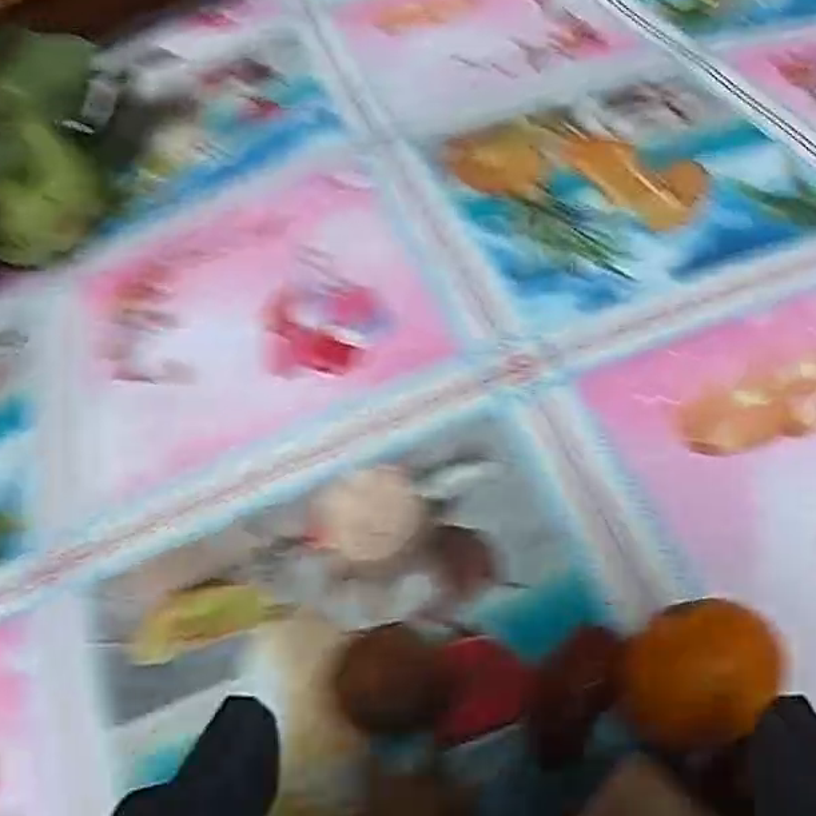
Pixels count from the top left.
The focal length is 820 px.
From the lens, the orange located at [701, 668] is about 14 centimetres away.
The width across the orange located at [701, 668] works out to 3 centimetres.
